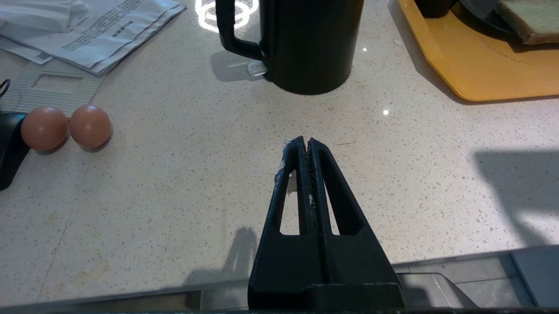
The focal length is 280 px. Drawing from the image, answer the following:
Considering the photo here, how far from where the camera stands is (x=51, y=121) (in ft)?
1.15

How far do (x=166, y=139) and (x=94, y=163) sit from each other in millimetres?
93

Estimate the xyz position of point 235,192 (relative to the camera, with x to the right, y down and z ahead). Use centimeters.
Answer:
(-5.2, 3.9, 33.2)

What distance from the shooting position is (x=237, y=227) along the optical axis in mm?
311

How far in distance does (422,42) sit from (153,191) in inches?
16.85

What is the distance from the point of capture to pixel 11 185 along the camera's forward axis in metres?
0.34

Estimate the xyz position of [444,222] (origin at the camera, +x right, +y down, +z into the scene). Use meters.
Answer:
(0.182, 0.069, 0.308)

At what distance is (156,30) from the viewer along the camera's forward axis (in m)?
0.48

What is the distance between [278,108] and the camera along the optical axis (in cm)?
39.4

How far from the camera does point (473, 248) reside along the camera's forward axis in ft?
0.96

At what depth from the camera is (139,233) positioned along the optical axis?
0.31 metres

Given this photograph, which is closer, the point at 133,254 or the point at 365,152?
the point at 133,254

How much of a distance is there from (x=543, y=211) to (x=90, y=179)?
0.53 meters

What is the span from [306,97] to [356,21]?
4.52 inches

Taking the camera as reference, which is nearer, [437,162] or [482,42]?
[437,162]

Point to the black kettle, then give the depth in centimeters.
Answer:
[305, 43], 33.6 centimeters

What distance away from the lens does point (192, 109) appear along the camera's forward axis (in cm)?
39.6

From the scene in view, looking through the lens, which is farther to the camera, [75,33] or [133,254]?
[75,33]
